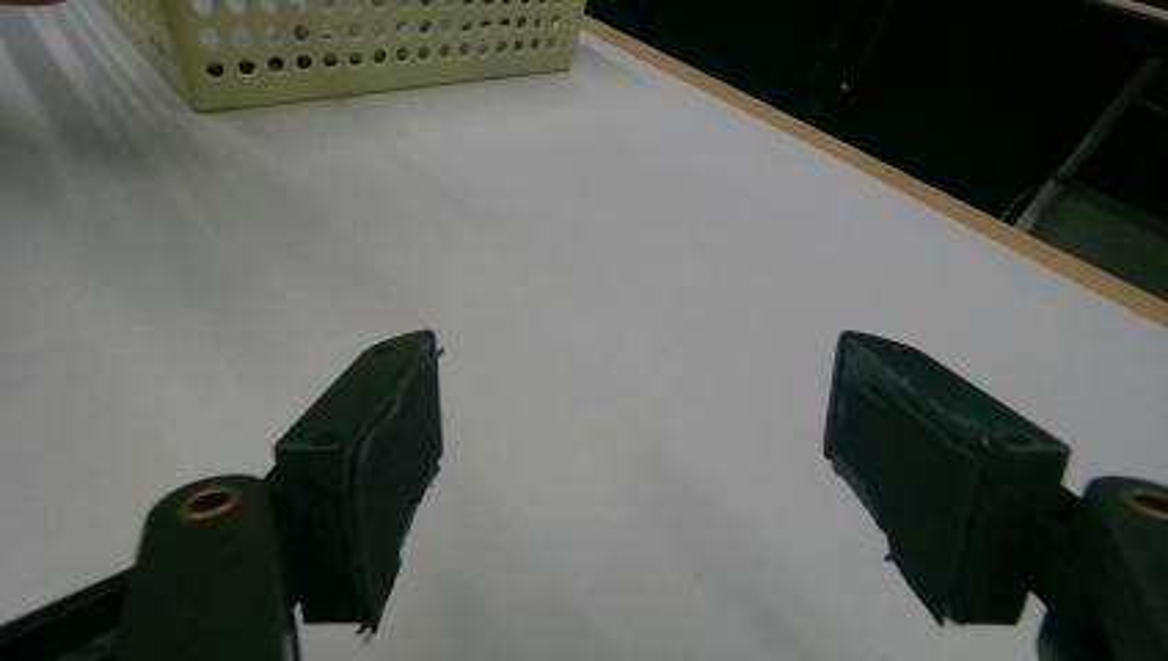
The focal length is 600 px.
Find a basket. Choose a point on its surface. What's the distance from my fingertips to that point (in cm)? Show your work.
Where the fingertips would meet: at (630, 365), depth ≈ 11.2 cm
Basket: at (342, 45), depth ≈ 33.9 cm
Ahead = object depth − fingertip depth = 33.9 − 11.2 = 22.7 cm
Right of the fingertips ≈ -14.5 cm
Down from the fingertips ≈ -16.9 cm
Total distance = √(ahead² + right² + down²) = √(22.7² + (-14.5)² + (-16.9)²) = 31.8 cm
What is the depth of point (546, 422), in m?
0.200
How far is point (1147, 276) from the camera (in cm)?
135.7
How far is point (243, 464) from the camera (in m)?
0.168
